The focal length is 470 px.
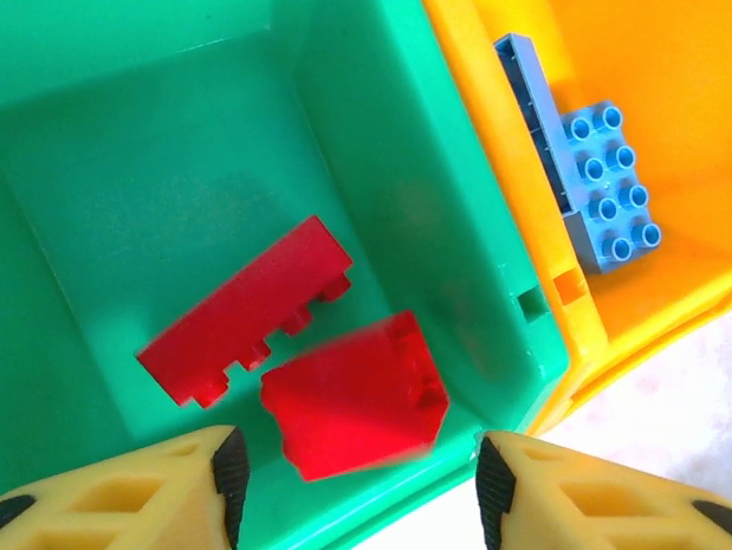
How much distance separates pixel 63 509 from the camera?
0.196 feet

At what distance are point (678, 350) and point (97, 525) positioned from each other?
243 millimetres

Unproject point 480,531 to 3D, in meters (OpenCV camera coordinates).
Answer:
(0.047, 0.104, 0.187)

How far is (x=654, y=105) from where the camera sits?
175 mm

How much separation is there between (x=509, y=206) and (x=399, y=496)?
0.089 meters

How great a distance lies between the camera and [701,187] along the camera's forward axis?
6.72 inches

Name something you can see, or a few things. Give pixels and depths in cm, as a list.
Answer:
- green bin (377,136): 12.3 cm

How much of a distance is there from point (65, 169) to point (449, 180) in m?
0.124

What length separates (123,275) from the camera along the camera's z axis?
0.494ft

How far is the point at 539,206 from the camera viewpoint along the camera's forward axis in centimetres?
10.5

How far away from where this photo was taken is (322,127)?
0.519 ft

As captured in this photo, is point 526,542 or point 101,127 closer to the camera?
point 526,542

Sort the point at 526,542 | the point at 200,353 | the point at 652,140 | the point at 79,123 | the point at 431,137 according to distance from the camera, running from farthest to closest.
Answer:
1. the point at 652,140
2. the point at 79,123
3. the point at 200,353
4. the point at 431,137
5. the point at 526,542

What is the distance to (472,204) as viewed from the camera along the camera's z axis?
10.1 centimetres

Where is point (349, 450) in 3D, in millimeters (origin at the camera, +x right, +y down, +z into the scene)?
(-4, 47, 124)

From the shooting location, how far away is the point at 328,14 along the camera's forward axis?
4.73 inches

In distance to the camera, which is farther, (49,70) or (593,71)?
(593,71)

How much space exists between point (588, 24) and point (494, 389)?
0.501ft
